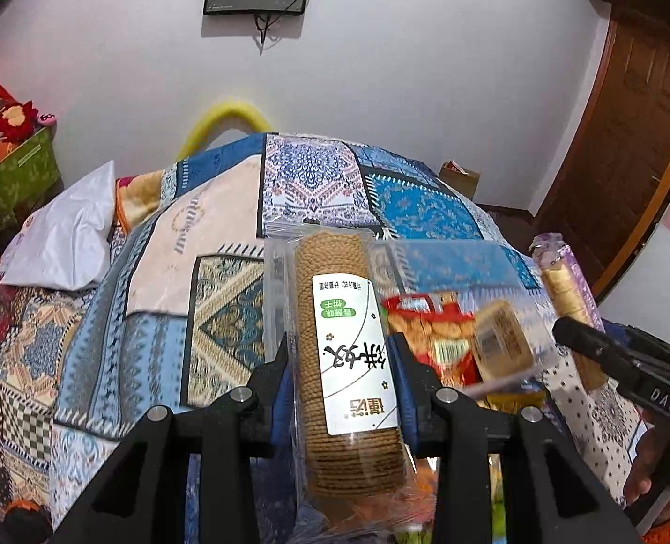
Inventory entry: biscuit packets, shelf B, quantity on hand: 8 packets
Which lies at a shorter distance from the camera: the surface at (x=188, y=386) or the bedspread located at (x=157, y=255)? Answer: The surface at (x=188, y=386).
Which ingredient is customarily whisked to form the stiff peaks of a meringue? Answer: Egg whites
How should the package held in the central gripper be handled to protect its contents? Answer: Grip gently; avoid crushing it.
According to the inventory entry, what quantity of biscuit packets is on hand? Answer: There are 8 packets on hand.
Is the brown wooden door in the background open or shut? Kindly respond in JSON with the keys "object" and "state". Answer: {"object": "brown wooden door", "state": "shut"}
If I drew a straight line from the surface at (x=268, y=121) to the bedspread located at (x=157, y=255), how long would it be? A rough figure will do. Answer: About 1051 millimeters.
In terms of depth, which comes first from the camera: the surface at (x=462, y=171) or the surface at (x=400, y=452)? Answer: The surface at (x=400, y=452).
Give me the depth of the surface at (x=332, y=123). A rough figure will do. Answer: About 1214 millimeters.
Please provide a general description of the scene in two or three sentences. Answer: A black gripper with blue pads holds a clear package of round brown biscuits above a surface draped with a patterned patchwork fabric. Behind the package is a clear plastic container with other packaged snacks, and a second black gripper at the right is near another snack package. A pale wall and a brown wooden door are visible in the background.
